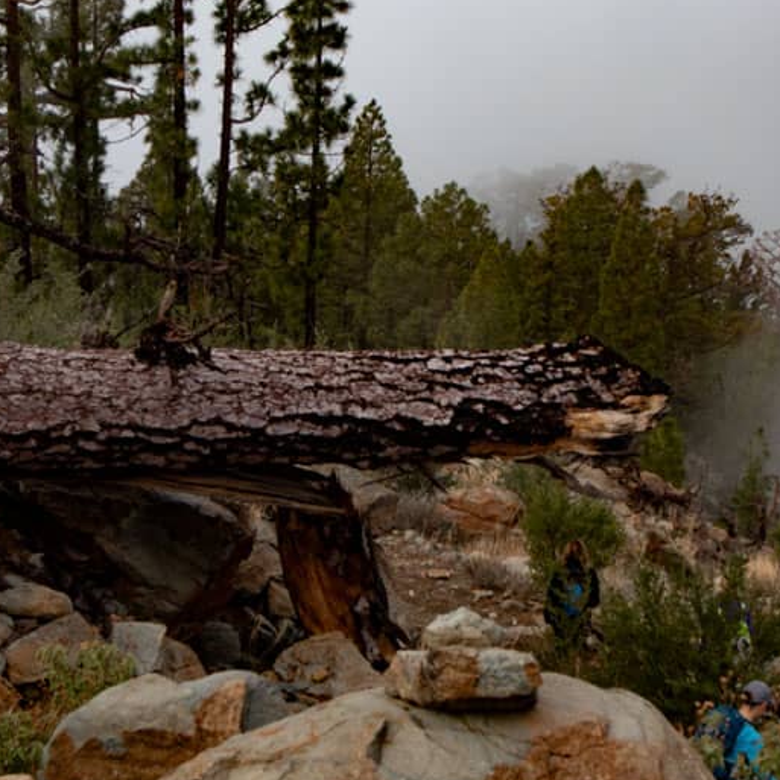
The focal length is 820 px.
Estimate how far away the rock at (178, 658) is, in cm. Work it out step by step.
Endpoints: (161, 654), (206, 671)
Real size: about 26.9 cm
Size in pixels = sqrt((206 - 161)^2 + (671 - 654)^2) = 48 px
Distance from the camera = focal length * real size / size in pixels = 820 * 26.9 / 48 = 459.5 cm
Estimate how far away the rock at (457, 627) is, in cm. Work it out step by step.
Endpoints: (419, 635), (505, 633)
Real size: about 29.5 cm
Size in pixels = sqrt((505 - 419)^2 + (635 - 633)^2) = 86 px
Distance from the camera = focal length * real size / size in pixels = 820 * 29.5 / 86 = 281.3 cm
